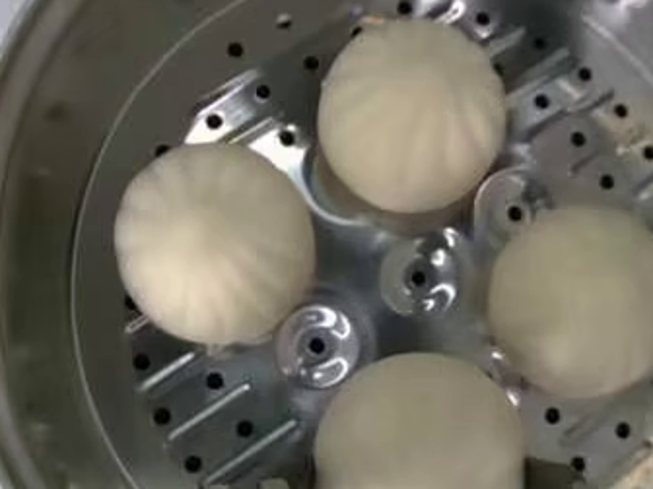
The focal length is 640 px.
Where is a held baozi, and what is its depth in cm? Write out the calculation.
Location: (420, 445)
Edge pixels: (315, 442), (523, 442)
Span in the image = 523 - 315 = 208 px
Real span ≈ 7.5 cm
Distance = focal length * real span / span in the image = 640 * 7.5 / 208 = 23.1 cm
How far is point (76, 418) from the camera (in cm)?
24.1
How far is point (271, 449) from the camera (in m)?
0.260
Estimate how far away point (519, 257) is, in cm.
24.3
